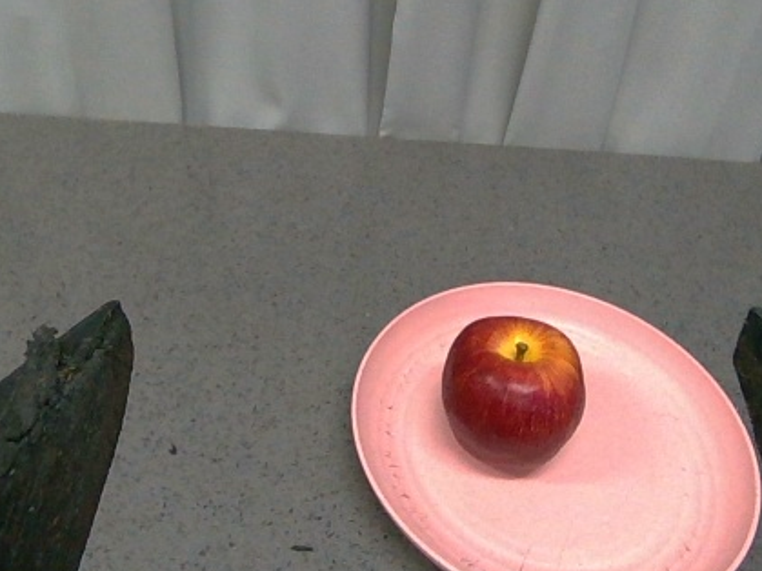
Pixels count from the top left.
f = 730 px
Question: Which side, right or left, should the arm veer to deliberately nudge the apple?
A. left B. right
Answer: B. right

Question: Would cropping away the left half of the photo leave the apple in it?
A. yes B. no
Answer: A. yes

